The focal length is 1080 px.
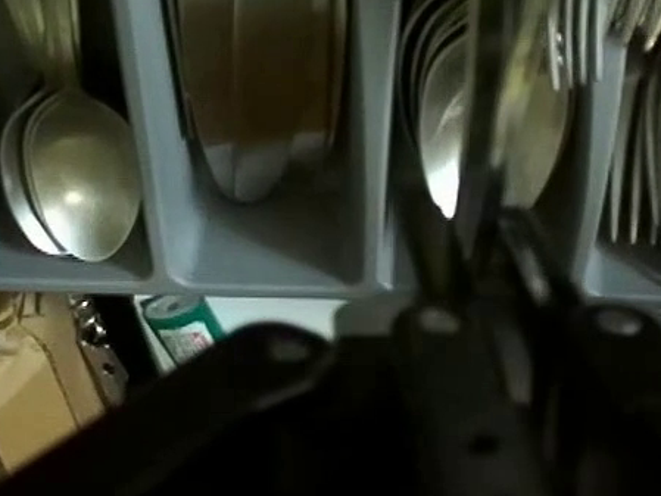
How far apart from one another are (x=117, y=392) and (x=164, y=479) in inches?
13.56

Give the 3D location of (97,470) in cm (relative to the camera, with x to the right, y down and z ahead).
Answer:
(-2.2, 2.1, 10.0)

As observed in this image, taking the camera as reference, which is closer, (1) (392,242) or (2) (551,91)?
(2) (551,91)

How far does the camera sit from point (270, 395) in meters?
0.11

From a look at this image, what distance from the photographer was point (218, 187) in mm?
354

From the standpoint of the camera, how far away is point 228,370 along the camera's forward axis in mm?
117

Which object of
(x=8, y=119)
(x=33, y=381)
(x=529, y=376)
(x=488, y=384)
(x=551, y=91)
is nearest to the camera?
(x=488, y=384)

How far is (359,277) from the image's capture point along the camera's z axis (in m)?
0.33

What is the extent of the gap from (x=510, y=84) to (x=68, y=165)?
204 millimetres

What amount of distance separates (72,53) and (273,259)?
0.299 ft

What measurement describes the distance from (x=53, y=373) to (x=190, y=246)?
8.1 cm

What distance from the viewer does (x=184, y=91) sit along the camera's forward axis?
1.035 ft

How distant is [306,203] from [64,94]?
0.281 feet

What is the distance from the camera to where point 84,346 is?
1.348ft

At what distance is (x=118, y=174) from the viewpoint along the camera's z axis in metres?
0.32

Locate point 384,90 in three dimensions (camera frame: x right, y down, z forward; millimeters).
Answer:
(15, -43, 293)

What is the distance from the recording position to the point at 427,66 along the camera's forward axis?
0.29 m

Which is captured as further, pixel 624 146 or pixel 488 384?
pixel 624 146

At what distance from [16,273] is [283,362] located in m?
0.24

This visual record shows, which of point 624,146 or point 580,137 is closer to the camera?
point 580,137

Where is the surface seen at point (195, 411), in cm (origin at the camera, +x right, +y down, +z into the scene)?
(-1.4, 1.6, 11.0)

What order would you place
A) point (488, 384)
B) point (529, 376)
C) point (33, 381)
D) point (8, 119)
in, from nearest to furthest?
point (488, 384) < point (529, 376) < point (8, 119) < point (33, 381)

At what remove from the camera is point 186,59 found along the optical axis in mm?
308
